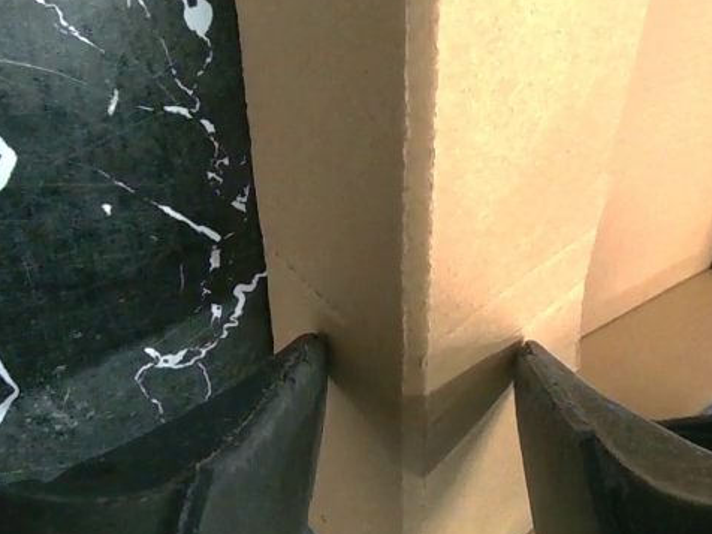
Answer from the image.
How far away from the viewer does the spot at x=455, y=219 sit? Around 10.8 cm
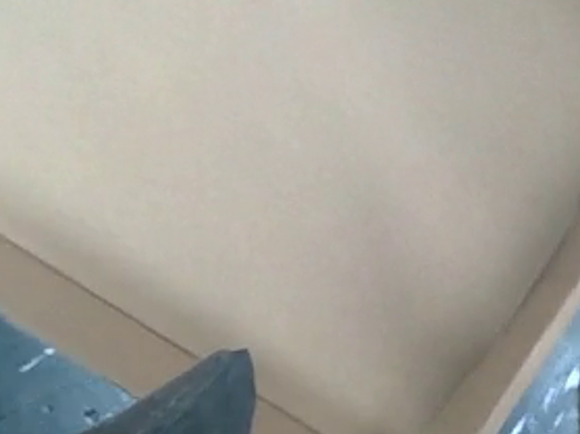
How far away from the viewer does the spot at x=294, y=144 sit? Around 30.1 cm
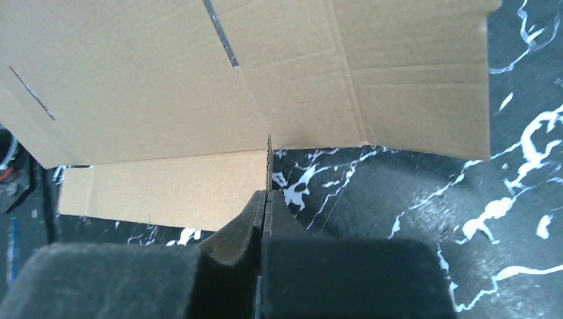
How far away from the viewer does the spot at x=118, y=166 sit? Around 30.6 cm
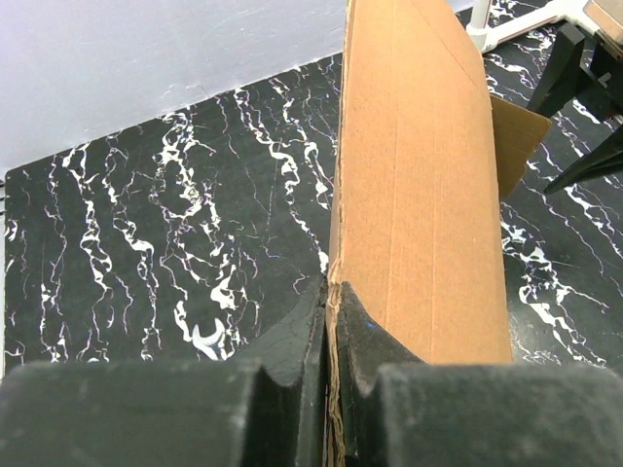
How far away from the viewer does the spot at x=36, y=25 sit? Around 53.8 cm
